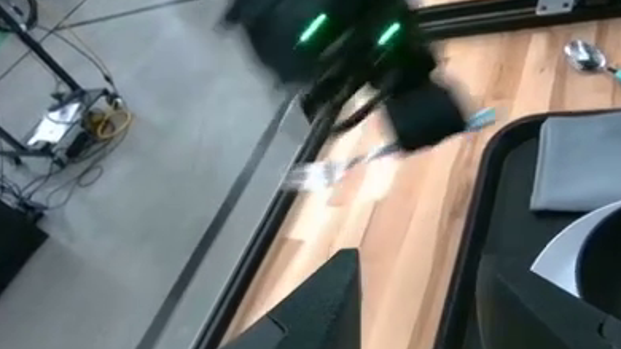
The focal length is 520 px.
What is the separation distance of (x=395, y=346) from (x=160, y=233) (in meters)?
1.972

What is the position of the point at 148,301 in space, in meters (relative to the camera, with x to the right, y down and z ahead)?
(-0.616, 0.493, 2.067)

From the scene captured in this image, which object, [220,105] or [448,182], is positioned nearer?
[448,182]

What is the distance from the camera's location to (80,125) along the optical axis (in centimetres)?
314.9

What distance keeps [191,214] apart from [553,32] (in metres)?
1.883

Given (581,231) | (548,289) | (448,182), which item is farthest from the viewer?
(448,182)

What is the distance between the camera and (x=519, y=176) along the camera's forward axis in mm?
564

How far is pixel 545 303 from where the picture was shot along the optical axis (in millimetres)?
75

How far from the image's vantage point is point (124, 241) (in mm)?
2405

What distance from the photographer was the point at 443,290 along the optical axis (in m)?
0.519

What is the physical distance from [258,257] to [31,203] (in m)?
2.532

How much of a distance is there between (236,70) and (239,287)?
254.8 cm

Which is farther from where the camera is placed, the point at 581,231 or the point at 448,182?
the point at 448,182

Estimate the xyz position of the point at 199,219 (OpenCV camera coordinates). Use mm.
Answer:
(-466, 193, 2282)

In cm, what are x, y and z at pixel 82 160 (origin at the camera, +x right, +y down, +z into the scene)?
(-128.4, -8.0, 309.4)

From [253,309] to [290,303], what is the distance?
0.562m

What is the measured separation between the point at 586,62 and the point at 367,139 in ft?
1.002

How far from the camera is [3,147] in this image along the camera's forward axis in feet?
10.772

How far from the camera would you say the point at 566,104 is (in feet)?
1.968

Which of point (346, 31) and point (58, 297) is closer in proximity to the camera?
point (346, 31)

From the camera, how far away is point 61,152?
3067 millimetres

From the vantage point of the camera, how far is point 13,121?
3.500 m

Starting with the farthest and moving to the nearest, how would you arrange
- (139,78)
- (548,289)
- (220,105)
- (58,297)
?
(139,78) → (220,105) → (58,297) → (548,289)
